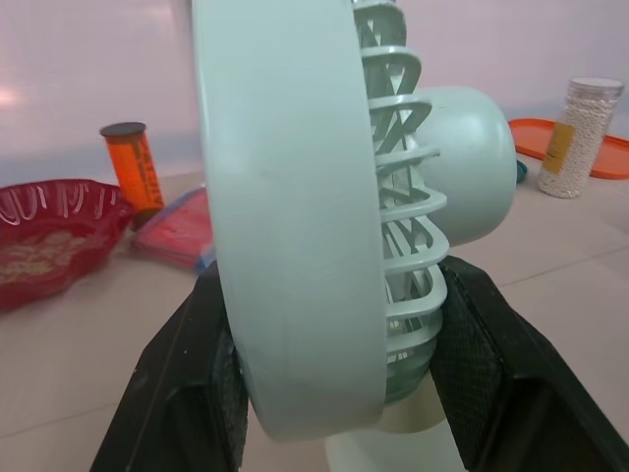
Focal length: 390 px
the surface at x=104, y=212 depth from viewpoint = 459 millimeters
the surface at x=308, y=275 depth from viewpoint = 58 millimeters
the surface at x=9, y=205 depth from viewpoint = 462 millimeters
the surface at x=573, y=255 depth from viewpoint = 401 millimeters
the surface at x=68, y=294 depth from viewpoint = 370 millimeters
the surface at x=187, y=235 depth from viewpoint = 403 millimeters
